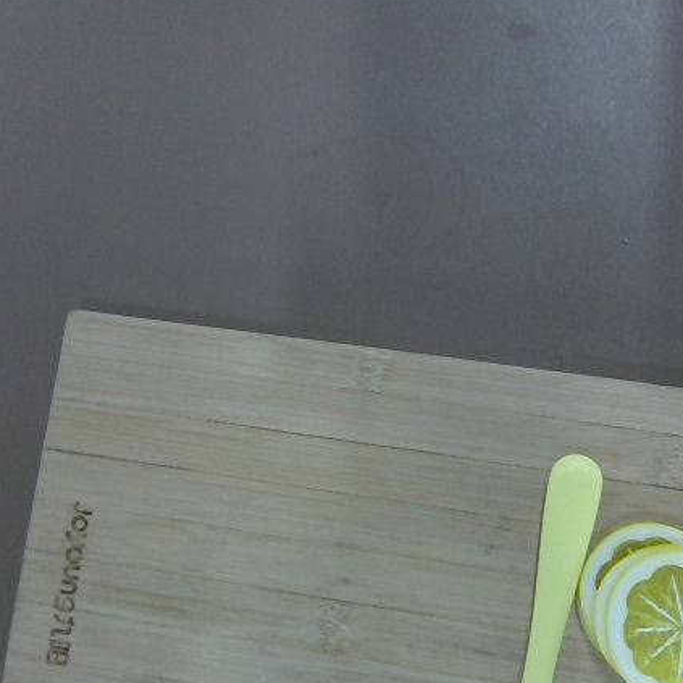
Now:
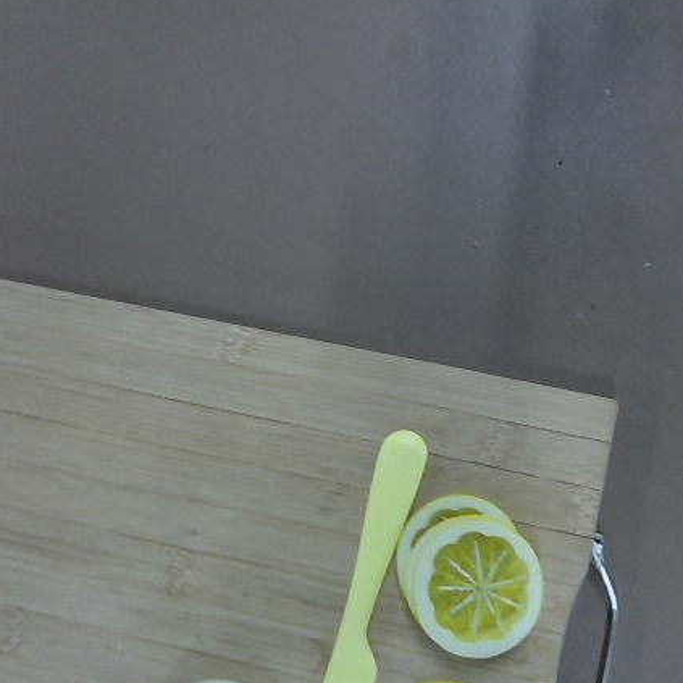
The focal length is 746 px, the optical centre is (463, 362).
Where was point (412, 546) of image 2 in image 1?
[597, 584]
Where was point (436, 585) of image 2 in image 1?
[632, 627]
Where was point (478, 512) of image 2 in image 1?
[668, 542]
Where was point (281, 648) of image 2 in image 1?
out of view
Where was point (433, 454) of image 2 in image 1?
[607, 479]
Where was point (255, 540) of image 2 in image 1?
[416, 586]
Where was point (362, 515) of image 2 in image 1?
[533, 551]
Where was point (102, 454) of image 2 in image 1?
[236, 501]
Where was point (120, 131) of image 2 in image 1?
[220, 143]
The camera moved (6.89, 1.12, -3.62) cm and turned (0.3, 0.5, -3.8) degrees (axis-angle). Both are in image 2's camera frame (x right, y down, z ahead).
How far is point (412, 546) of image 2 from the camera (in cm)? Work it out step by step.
In image 1: (597, 584)
Lens distortion: small
Corrected for the turn = (597, 584) rotated by (-0.3, -0.5, 3.8) degrees = (575, 596)
Parallax in x = 575 − 412 = 163 px
Pixels from centre = 575 − 463 = 112 px
Depth = (focal length × move right − pixels from centre × move ahead) / parallax = (746 × 6.89 − 112 × (-3.62)) / 163 = (5139.94 − (-405.44)) / 163 = 5545.38 / 163 = 34.0 cm
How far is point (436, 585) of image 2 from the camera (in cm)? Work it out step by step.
In image 1: (632, 627)
Lens distortion: small
Corrected for the turn = (632, 627) rotated by (-0.3, -0.5, 3.8) degrees = (607, 641)
Parallax in x = 607 − 436 = 171 px
Pixels from centre = 607 − 463 = 144 px
Depth = (focal length × move right − pixels from centre × move ahead) / parallax = (746 × 6.89 − 144 × (-3.62)) / 171 = (5139.94 − (-521.28)) / 171 = 5661.22 / 171 = 33.1 cm
